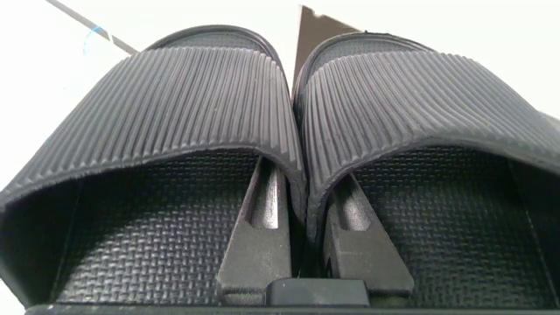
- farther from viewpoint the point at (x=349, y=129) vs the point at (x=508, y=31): the point at (x=508, y=31)
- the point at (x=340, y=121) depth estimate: 3 in
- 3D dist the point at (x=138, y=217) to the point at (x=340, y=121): 3 in
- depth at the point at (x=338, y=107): 3 in
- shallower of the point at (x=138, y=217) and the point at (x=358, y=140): the point at (x=358, y=140)
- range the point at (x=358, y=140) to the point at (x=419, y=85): 1 in
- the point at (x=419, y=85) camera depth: 3 in
